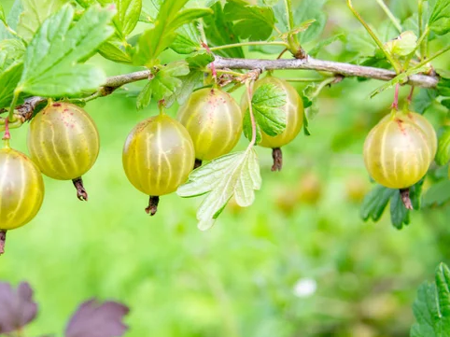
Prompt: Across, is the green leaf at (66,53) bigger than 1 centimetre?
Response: Yes.

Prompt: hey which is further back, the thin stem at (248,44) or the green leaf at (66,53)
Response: The thin stem.

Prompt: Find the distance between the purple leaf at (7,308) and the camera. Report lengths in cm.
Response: 31.1 centimetres.

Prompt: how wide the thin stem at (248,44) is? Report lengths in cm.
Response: 0.1 centimetres.

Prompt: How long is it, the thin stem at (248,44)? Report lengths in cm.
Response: 2.1 centimetres.

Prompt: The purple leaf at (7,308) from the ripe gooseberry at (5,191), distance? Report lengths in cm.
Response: 9.7 centimetres.

